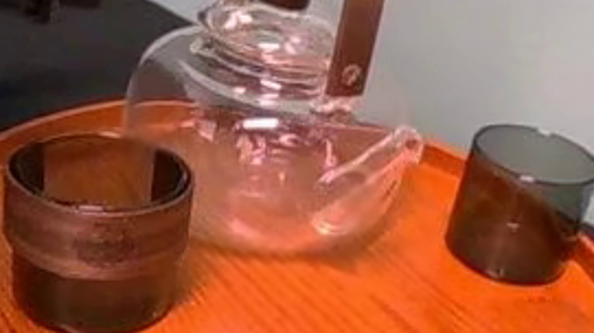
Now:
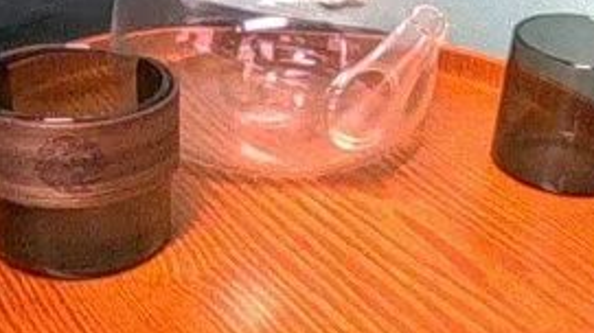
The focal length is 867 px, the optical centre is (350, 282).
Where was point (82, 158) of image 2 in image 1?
[114, 241]
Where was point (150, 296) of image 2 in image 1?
out of view
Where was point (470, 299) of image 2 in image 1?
out of view
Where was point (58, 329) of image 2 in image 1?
out of view
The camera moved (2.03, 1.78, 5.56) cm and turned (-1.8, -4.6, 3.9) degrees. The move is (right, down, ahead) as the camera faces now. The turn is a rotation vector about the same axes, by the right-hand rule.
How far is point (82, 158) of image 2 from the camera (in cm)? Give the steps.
Same point in image 1: (114, 241)
Lens distortion: small
Corrected for the turn = (114, 241) rotated by (1.8, 4.6, -3.9) degrees = (184, 228)
Shift in x = 184 − 82 = 102 px
Pixels from centre = 184 − 350 = -166 px
Depth = (focal length × move right − pixels from centre × move ahead) ÷ shift = (867 × 2.03 − (-166) × 5.56) ÷ 102 = (1760.01 − (-922.96)) ÷ 102 = 2682.97 ÷ 102 = 26.3 cm
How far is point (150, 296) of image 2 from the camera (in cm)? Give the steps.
Same point in image 1: out of view, so can't triangulate
Depth by eye ≈ 29.4 cm
